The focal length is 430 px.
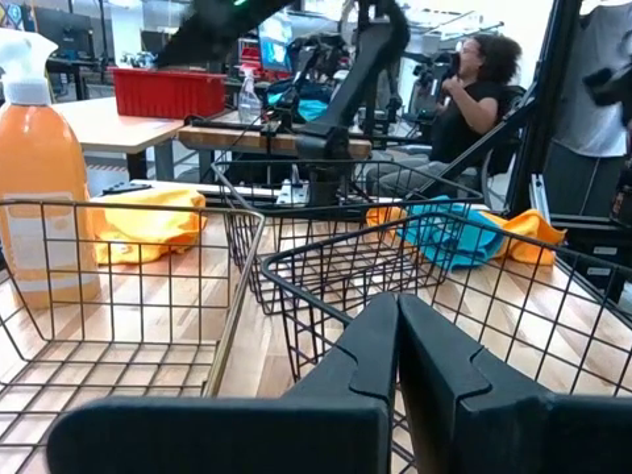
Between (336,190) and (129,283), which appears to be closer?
(129,283)

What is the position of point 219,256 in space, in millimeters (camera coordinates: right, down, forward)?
(-129, 26, 597)

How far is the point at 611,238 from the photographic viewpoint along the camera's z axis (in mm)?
765

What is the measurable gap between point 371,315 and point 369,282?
18.05 inches

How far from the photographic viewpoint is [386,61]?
0.77 metres

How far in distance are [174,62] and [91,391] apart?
0.41 metres

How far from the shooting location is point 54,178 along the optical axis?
41.5 centimetres

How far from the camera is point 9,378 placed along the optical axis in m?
0.36

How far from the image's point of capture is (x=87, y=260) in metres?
0.45

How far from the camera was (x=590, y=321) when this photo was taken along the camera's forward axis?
471 millimetres

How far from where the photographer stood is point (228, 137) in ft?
5.63

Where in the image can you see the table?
(95, 125)

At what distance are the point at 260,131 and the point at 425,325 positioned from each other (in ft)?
5.80

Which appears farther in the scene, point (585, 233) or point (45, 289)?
point (585, 233)

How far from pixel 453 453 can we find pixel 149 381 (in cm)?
34.9

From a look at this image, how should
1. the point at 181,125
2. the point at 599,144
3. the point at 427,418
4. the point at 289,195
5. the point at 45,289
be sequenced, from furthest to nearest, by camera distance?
the point at 599,144 > the point at 181,125 > the point at 289,195 > the point at 45,289 > the point at 427,418

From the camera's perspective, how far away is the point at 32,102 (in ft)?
1.33

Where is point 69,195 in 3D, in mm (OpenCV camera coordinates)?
(-231, -39, 426)
